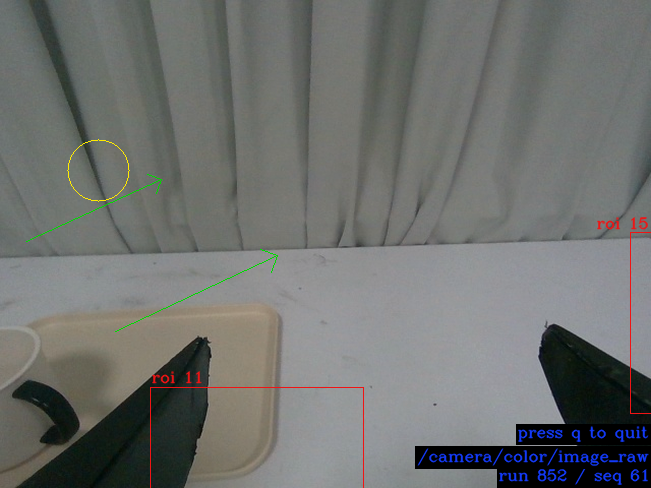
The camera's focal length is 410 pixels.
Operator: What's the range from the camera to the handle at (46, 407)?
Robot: 31.8 centimeters
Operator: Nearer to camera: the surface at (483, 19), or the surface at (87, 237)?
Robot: The surface at (483, 19)
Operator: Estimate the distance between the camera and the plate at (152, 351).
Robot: 46.4 centimeters
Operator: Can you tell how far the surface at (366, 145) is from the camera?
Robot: 54.0 centimeters
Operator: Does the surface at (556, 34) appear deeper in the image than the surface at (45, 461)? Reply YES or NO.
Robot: YES
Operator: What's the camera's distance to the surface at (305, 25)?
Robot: 46.0 centimeters
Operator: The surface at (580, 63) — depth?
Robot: 48.9 centimeters
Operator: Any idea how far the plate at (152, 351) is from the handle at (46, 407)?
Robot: 14.8 centimeters
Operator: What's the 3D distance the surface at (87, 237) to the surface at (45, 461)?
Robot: 36.0 centimeters
